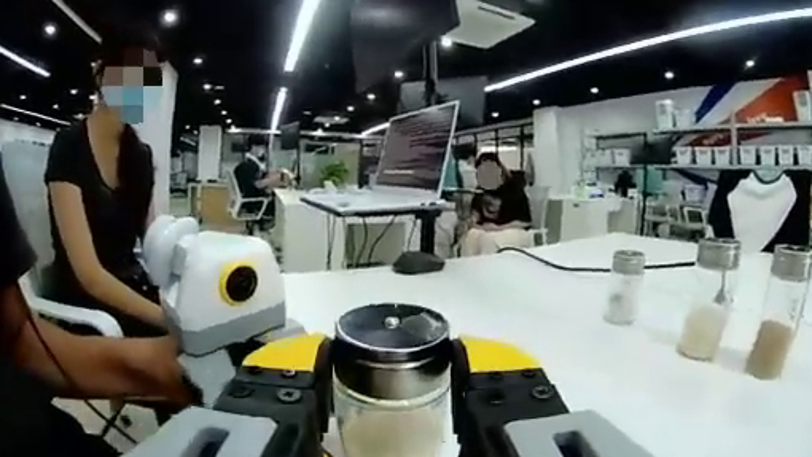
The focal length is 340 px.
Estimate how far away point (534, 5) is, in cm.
302.7
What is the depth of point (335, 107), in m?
5.756
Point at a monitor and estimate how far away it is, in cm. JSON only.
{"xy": [417, 140], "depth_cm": 88.8}
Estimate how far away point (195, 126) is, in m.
5.651
